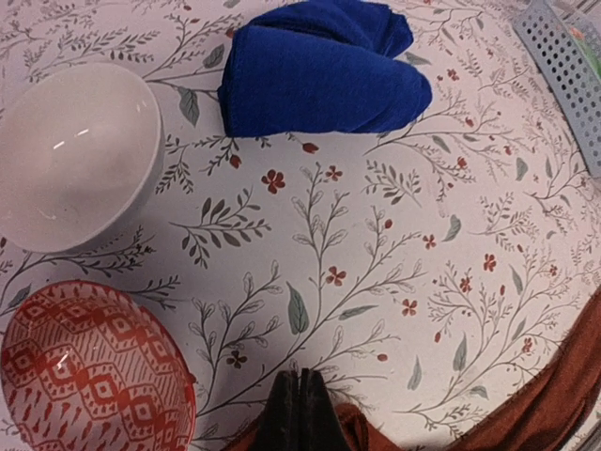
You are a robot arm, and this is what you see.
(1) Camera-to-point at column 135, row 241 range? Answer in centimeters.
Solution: approx. 20 cm
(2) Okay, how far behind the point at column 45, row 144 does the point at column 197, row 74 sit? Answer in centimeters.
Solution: approx. 7 cm
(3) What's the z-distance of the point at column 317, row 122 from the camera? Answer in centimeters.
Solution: approx. 21 cm
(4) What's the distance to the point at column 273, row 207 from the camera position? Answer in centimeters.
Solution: approx. 22 cm
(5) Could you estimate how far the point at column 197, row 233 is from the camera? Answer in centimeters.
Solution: approx. 21 cm
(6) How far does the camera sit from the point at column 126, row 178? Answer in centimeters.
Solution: approx. 19 cm
